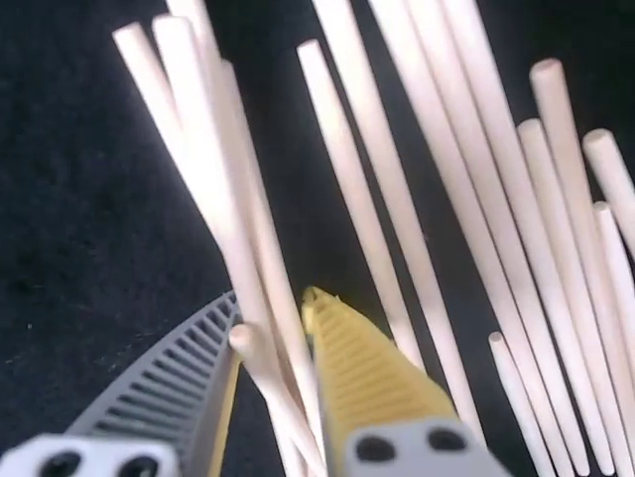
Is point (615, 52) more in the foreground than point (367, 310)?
Yes.
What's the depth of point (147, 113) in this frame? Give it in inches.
Around 4.0 inches.
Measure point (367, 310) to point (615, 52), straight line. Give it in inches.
Around 3.3 inches.
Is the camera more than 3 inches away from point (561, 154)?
Yes.
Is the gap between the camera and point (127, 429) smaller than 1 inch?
No.
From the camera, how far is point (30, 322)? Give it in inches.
Around 5.1 inches.
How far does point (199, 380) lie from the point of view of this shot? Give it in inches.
Around 3.7 inches.
